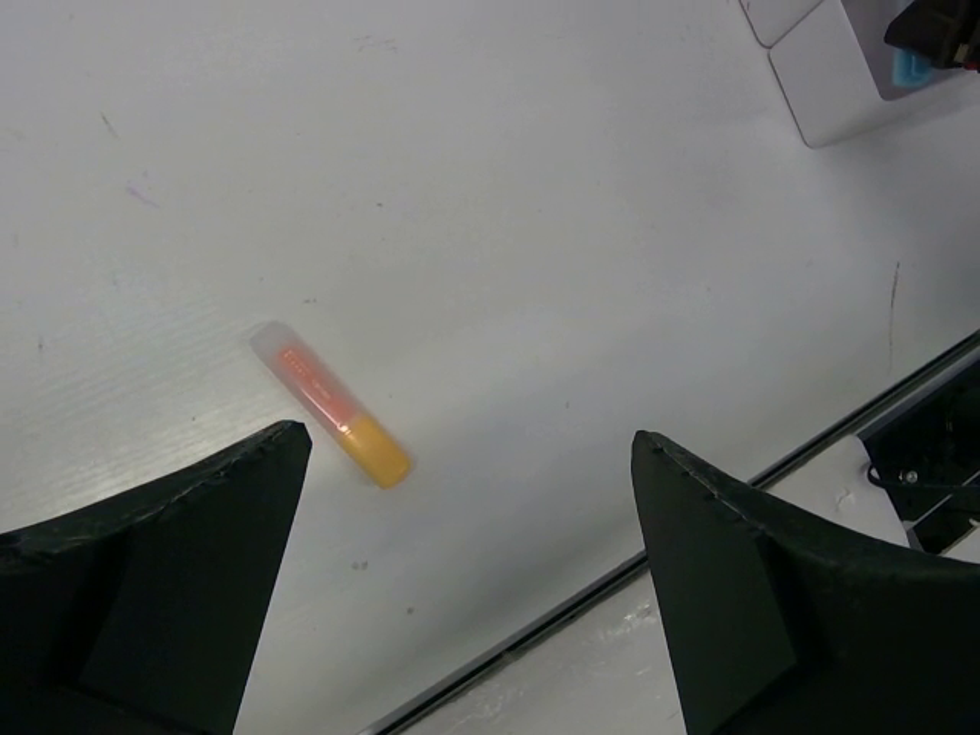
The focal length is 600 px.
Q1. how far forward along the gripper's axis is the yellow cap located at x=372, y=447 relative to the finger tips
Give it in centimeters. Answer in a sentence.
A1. Projected onto the approach axis, the distance from the fingertips to the yellow cap located at x=372, y=447 comes to 10 centimetres.

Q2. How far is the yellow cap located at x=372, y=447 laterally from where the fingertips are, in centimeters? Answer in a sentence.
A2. To be in line with the yellow cap located at x=372, y=447, the fingertips should slide 6 centimetres to the left.

